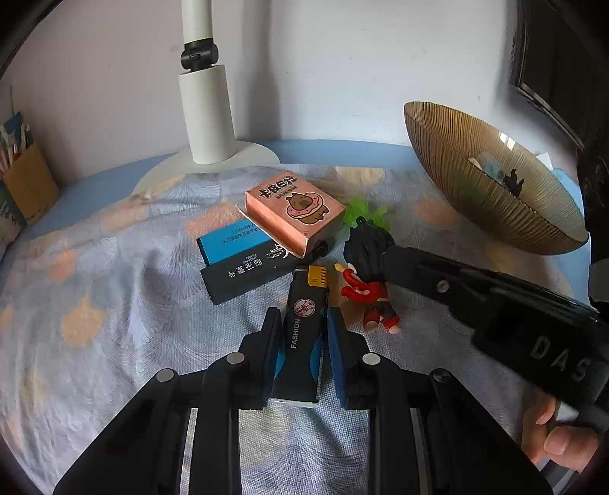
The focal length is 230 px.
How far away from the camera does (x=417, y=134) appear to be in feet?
0.562

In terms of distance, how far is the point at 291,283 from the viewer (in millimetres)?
140

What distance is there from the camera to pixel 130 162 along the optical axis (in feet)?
0.914

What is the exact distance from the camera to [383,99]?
0.256 metres

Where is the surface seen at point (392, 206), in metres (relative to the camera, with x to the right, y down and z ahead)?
(0.082, -0.044, 0.200)

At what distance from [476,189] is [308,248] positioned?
133mm

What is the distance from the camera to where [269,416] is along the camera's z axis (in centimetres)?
9.7

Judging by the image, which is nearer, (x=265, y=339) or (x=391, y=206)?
(x=265, y=339)

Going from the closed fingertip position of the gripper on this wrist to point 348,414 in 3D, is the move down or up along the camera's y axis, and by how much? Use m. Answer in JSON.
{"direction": "down", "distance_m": 0.048}

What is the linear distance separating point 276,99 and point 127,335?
0.974 ft

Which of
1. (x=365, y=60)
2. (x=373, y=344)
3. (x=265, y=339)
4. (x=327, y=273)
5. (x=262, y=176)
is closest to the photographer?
(x=265, y=339)

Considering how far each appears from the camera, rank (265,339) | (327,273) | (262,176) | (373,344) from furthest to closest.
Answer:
(262,176) > (327,273) > (373,344) > (265,339)

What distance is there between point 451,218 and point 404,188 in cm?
5.8

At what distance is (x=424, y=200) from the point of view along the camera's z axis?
0.210 meters

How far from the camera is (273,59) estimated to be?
0.680 feet

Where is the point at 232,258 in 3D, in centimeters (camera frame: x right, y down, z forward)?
(-4.5, 0.3, 14.5)

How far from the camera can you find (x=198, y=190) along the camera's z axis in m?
0.175

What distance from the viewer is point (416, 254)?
10.5 cm

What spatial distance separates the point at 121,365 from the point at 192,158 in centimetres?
21.9

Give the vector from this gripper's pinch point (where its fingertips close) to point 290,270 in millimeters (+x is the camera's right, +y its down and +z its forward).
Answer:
(-8, -25, 18)

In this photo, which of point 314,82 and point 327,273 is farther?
point 314,82

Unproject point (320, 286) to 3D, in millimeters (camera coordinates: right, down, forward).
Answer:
(10, 19, 136)

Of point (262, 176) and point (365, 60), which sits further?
point (365, 60)

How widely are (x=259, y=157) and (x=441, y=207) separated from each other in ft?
0.638

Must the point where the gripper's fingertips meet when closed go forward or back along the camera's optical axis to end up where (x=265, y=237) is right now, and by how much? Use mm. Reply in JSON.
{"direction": "forward", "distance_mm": 25}

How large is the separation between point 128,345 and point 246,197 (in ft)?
0.424

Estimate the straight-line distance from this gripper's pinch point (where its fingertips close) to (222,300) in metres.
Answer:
0.049
